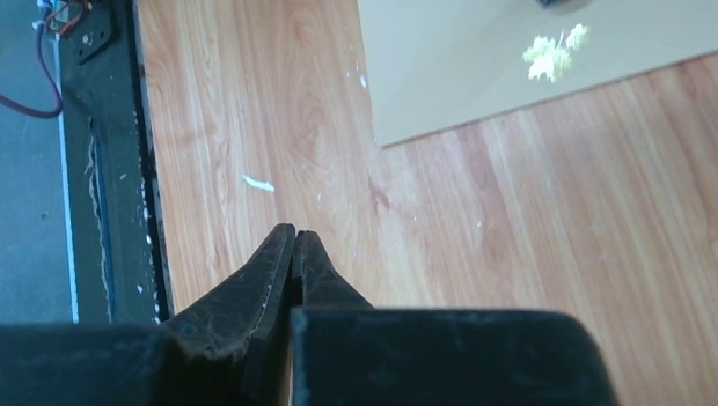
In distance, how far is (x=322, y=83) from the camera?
333 millimetres

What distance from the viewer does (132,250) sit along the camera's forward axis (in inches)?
16.85

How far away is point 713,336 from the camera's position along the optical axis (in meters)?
0.221

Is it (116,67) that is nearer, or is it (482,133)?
(482,133)

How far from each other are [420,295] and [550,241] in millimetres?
76

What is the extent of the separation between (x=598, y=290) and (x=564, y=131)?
0.078 meters

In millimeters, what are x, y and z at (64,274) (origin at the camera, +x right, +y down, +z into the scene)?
(-298, 73, 480)

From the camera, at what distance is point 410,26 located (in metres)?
0.300

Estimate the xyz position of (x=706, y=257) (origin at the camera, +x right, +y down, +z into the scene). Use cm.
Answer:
(14.7, 2.3, 22.4)

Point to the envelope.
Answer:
(478, 44)

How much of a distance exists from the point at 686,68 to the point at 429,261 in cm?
15.2

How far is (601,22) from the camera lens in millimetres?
248

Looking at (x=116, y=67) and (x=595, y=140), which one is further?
(x=116, y=67)

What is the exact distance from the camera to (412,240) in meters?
0.293

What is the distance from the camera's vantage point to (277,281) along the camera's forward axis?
99 millimetres

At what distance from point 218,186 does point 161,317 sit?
0.126 m

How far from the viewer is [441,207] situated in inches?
11.22

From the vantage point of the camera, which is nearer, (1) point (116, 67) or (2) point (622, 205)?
(2) point (622, 205)
